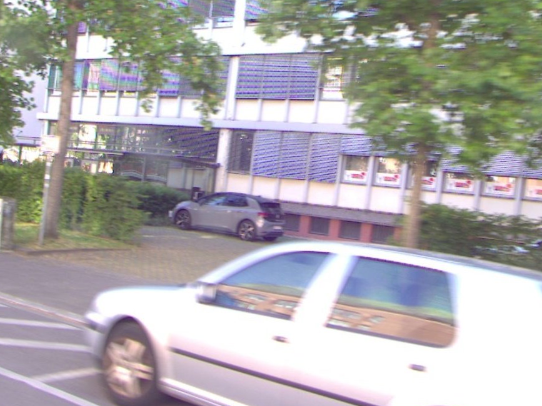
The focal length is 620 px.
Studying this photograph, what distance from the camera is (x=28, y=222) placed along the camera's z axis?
58.4 ft

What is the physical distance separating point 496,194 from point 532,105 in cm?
1491

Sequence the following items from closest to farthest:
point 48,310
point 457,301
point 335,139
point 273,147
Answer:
point 457,301 → point 48,310 → point 335,139 → point 273,147

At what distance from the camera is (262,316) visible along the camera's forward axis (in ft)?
12.6

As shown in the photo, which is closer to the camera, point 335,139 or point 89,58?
point 335,139

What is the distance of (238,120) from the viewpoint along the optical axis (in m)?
28.4

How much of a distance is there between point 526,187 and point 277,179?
10.4 metres

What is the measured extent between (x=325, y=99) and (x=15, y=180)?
1268cm

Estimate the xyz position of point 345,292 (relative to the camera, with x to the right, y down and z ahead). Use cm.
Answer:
(47, 55, 387)

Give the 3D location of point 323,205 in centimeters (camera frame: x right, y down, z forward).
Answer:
(224, 11, 2603)

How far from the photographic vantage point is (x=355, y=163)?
26122mm

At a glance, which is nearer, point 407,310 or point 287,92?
point 407,310

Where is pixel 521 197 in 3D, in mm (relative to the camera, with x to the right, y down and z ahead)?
(8918, -196, 21741)

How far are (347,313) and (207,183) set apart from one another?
2568 cm

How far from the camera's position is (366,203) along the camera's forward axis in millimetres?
24943

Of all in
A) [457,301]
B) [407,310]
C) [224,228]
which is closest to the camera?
[457,301]

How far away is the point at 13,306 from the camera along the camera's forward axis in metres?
8.17

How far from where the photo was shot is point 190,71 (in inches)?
507

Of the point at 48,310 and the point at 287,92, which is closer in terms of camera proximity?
the point at 48,310

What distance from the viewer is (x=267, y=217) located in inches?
832

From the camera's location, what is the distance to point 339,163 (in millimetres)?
25670

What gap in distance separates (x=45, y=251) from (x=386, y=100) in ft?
25.8

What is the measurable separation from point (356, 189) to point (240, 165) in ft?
22.6
